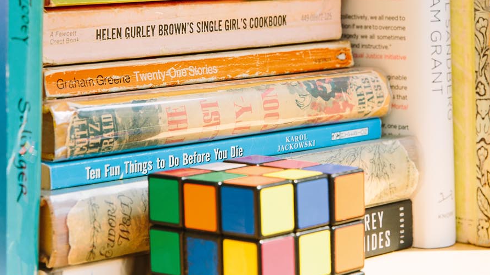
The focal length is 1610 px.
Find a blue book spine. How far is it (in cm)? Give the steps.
Position in the image: (203, 154)
Edge pixels: (43, 178), (379, 128)
Apparent span = sqrt((379 - 43)^2 + (178 - 128)^2) = 340 px
Actual span ≈ 18.7 cm
Depth = focal length * actual span / apparent span = 1610 * 18.7 / 340 = 88.5 cm
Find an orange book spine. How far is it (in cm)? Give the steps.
Position in the image: (193, 69)
Edge pixels: (43, 82), (349, 53)
Apparent span = sqrt((349 - 43)^2 + (82 - 53)^2) = 307 px
Actual span ≈ 17.2 cm
Depth = focal length * actual span / apparent span = 1610 * 17.2 / 307 = 90.2 cm
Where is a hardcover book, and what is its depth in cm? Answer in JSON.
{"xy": [473, 17], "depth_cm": 96.1}
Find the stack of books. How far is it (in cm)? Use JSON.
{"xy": [190, 34], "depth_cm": 91.2}
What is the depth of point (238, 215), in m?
0.794
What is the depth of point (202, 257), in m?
0.810
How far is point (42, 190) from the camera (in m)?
0.829
